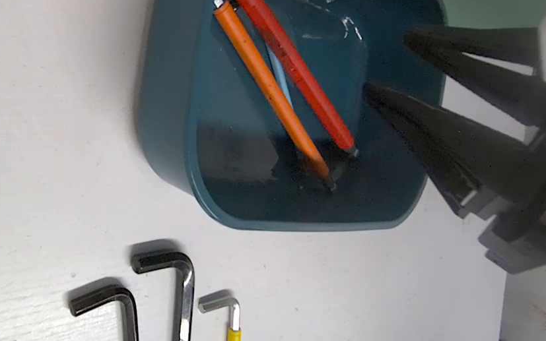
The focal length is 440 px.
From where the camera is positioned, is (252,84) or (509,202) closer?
(509,202)

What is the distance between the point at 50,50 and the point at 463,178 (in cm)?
21.0

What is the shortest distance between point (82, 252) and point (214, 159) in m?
0.11

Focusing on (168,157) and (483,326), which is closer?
(168,157)

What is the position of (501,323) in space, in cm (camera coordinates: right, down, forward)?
(33.8, 22.4, 88.5)

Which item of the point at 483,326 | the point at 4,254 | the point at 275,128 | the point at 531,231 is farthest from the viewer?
the point at 483,326

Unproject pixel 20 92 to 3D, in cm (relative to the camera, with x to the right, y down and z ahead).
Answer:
(-12.6, -3.6, 19.7)

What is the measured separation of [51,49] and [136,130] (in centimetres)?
6.8

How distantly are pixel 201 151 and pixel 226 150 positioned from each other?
2.3 cm

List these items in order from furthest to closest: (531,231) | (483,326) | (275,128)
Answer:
(483,326)
(275,128)
(531,231)

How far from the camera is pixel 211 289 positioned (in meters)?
0.33

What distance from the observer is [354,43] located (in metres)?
0.40

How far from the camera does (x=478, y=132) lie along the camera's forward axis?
246mm

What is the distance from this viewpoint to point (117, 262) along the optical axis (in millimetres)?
261

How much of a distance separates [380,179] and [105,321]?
0.23 metres

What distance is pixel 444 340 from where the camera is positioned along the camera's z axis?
66.3 centimetres

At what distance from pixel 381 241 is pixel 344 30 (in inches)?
8.24

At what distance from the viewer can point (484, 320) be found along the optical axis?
2.489 ft

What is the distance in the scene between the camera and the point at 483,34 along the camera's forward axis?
26.6 cm

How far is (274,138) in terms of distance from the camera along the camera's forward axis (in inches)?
13.81

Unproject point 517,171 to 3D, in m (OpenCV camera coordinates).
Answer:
(0.099, -0.001, 0.237)

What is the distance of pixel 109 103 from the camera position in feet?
0.78
